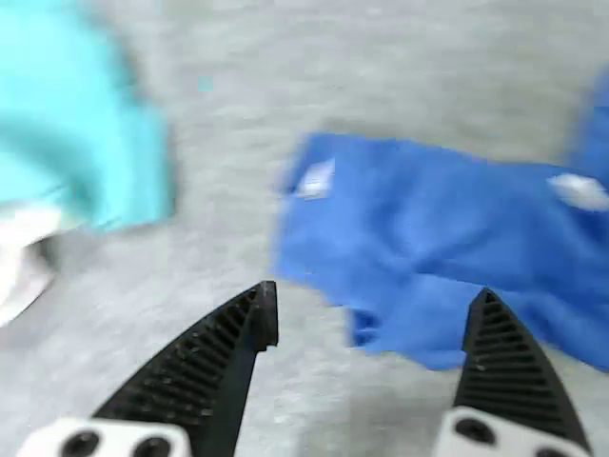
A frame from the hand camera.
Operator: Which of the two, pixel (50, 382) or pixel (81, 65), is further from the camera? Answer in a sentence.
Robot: Between pixel (50, 382) and pixel (81, 65), the object deeper in the scene is pixel (50, 382).
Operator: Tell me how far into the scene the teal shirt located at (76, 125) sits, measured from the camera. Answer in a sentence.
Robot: The distance between the lens and the teal shirt located at (76, 125) is 25.7 cm.
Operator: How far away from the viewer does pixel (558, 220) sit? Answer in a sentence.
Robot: The depth of pixel (558, 220) is 26.8 cm.
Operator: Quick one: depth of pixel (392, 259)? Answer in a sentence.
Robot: Pixel (392, 259) is at a depth of 27.5 cm.
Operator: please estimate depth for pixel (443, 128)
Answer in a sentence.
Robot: The camera is separated from pixel (443, 128) by 26.2 cm.
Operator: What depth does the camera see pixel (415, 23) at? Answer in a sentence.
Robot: Pixel (415, 23) sits 25.5 cm from the camera.
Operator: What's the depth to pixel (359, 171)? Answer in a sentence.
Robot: The distance from the camera to pixel (359, 171) comes out to 26.7 cm.
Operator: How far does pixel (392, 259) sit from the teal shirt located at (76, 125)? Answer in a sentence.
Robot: Between the teal shirt located at (76, 125) and pixel (392, 259), the distance is 20.8 cm.
